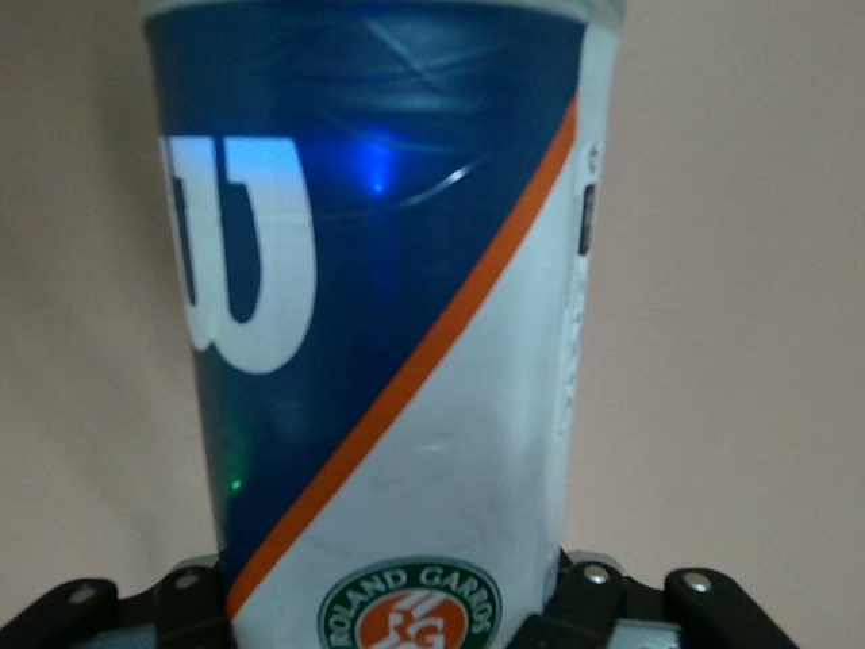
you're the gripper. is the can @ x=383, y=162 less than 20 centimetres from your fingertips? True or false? true
